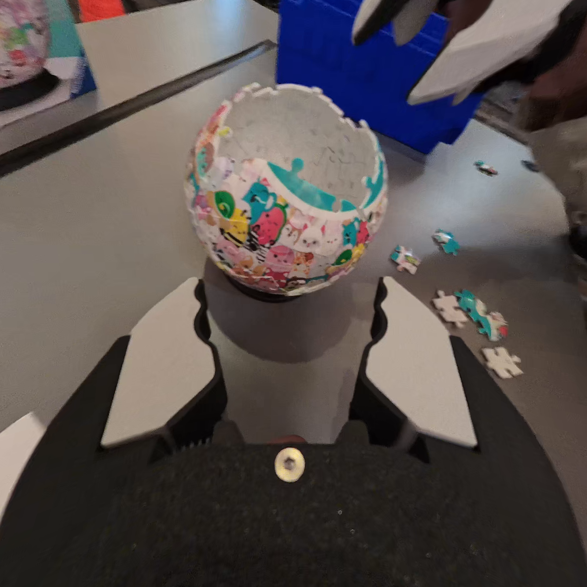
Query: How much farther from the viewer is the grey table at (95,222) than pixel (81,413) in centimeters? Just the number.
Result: 14.5
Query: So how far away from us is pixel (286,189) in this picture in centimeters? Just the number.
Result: 10.9
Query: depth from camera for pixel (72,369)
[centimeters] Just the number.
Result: 15.6
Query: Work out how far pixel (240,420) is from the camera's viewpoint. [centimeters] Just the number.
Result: 16.5
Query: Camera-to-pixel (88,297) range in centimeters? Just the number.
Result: 17.8
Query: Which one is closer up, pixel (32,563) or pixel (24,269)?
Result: pixel (32,563)
